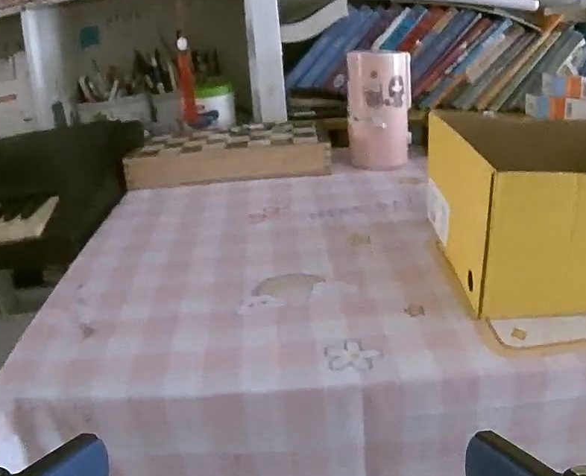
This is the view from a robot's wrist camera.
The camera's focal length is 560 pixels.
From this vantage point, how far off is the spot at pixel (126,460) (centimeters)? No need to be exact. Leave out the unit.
37
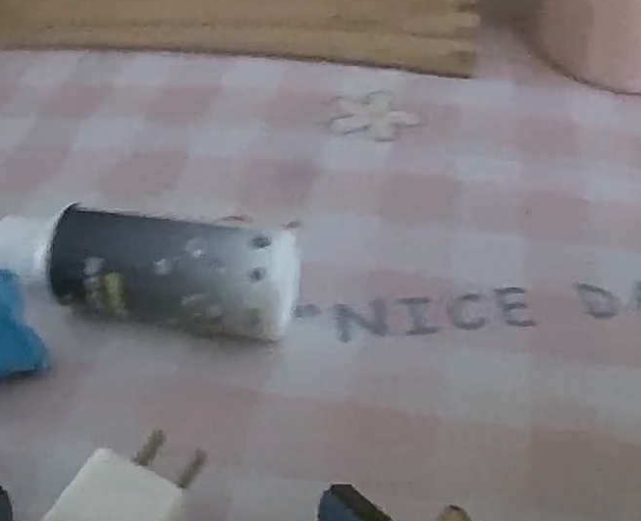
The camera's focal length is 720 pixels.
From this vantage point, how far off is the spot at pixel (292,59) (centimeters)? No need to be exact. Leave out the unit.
33
